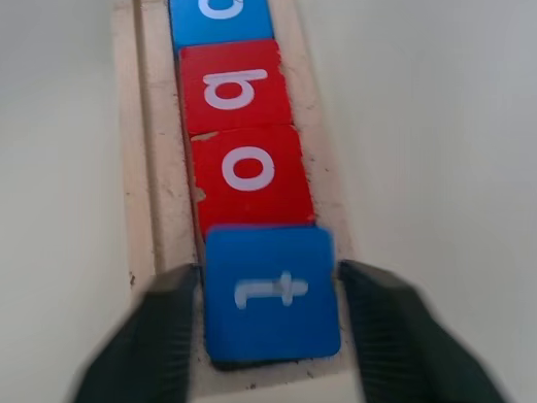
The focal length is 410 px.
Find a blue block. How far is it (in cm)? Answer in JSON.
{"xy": [270, 296], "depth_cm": 9.2}
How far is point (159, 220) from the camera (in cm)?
11.1
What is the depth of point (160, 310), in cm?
7.4
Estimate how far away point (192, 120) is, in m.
0.111
